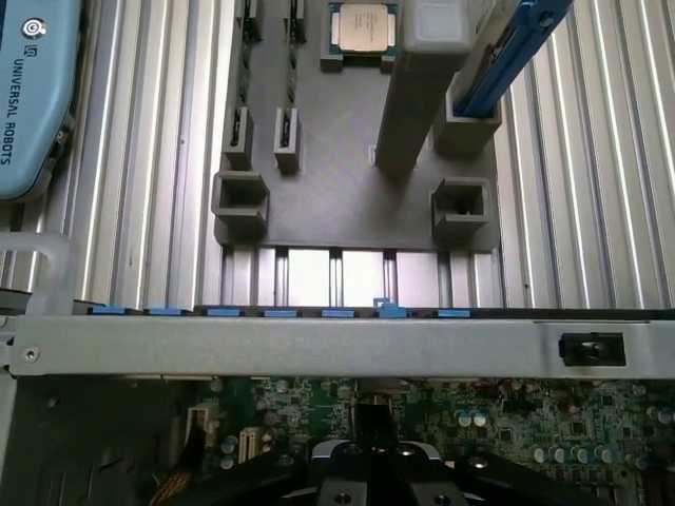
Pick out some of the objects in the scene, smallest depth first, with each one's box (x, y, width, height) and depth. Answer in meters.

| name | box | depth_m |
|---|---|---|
| blue plastic part | [92, 306, 35, 9] | 0.142 |
| gray rectangular post | [375, 0, 100, 178] | 0.175 |
| blue plastic part | [456, 0, 117, 118] | 0.199 |
| green circuit board | [200, 377, 475, 128] | 0.257 |
| blue plastic part | [0, 0, 81, 200] | 0.290 |
| CPU processor chip | [333, 4, 63, 49] | 0.319 |

